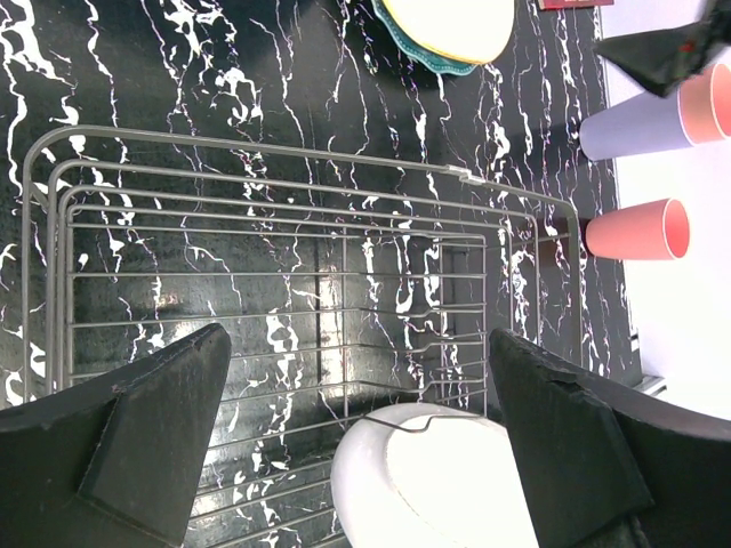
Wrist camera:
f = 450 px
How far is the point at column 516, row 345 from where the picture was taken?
approx. 5.0 inches

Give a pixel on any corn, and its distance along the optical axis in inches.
I'd need a view that shows the corn, and this one doesn't.

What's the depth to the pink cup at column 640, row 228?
approx. 21.5 inches

